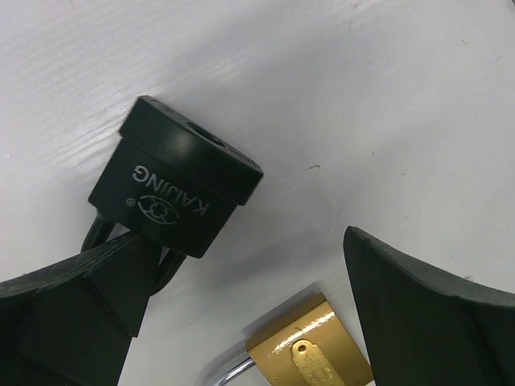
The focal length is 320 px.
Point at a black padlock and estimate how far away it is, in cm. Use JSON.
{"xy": [172, 182], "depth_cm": 12.0}
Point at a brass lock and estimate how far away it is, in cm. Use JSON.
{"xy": [306, 349], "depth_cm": 16.4}
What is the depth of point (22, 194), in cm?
13.7
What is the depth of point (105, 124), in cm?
13.5
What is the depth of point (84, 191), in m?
0.141
